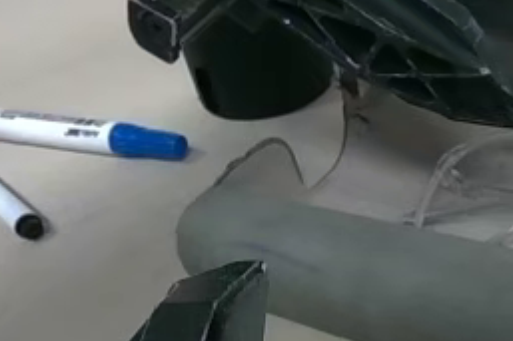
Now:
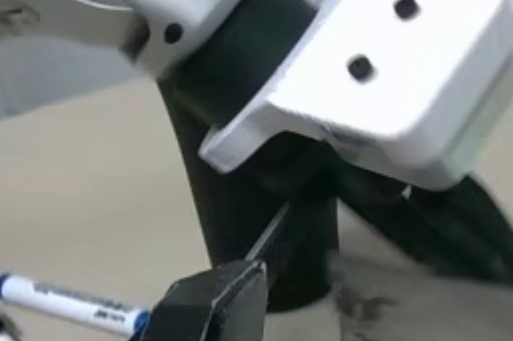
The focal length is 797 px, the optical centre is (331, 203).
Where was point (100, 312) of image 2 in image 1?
[71, 130]
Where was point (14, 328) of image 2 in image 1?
out of view
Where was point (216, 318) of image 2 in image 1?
on the gripper
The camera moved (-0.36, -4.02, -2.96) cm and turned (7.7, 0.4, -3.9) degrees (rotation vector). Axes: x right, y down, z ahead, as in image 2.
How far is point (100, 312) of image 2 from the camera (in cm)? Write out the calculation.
Match in image 1: (71, 130)
Lens distortion: small
Corrected for the turn = (71, 130) rotated by (-7.7, -0.4, 3.9) degrees = (68, 220)
Shift in y = 220 − 312 = -92 px
Pixels from centre = 220 − 203 = 17 px
Depth = (focal length × move down − pixels from centre × move ahead) ÷ shift = (797 × (-4.02) − 17 × (-2.96)) ÷ (-92) = (-3203.94 − (-50.32)) ÷ (-92) = -3153.62 ÷ (-92) = 34.3 cm
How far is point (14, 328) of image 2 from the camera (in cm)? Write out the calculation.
Match in image 1: out of view, so can't triangulate
Depth ≈ 34.9 cm
